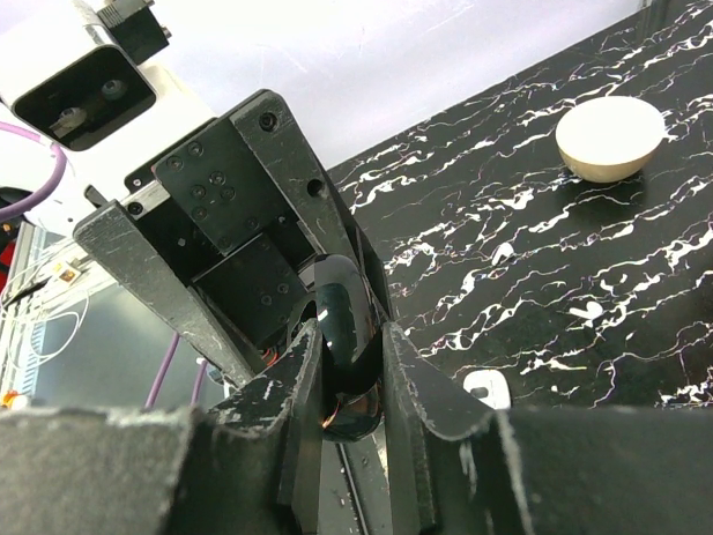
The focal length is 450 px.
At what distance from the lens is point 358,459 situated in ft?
1.613

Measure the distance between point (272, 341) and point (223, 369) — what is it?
0.050m

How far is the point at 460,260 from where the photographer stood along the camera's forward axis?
581 millimetres

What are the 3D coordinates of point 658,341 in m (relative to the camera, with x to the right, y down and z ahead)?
(0.304, 0.074, 0.449)

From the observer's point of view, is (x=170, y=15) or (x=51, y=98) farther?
(x=170, y=15)

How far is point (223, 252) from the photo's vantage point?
0.677ft

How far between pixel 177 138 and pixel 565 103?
63.6 cm

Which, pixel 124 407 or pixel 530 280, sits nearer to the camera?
pixel 530 280

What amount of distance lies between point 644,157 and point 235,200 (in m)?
0.492

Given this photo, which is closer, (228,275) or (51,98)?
(51,98)

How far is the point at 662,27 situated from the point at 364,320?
810 mm

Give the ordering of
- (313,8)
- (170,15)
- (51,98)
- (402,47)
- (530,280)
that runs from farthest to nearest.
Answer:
1. (402,47)
2. (313,8)
3. (170,15)
4. (530,280)
5. (51,98)

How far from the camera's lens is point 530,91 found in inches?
27.60

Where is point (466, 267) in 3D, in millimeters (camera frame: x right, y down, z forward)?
(139, 0, 572)

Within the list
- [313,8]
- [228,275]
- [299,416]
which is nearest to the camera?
[299,416]

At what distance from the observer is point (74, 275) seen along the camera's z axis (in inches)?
33.55

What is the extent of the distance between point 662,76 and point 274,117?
67.6 cm

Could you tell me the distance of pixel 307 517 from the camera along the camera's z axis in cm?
8.3

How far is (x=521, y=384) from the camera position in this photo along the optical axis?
0.473m

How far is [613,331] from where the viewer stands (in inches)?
18.49

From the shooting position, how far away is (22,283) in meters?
0.904

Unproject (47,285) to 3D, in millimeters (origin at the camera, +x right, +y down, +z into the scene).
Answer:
(-595, 36, 867)

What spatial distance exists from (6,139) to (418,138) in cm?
54.2
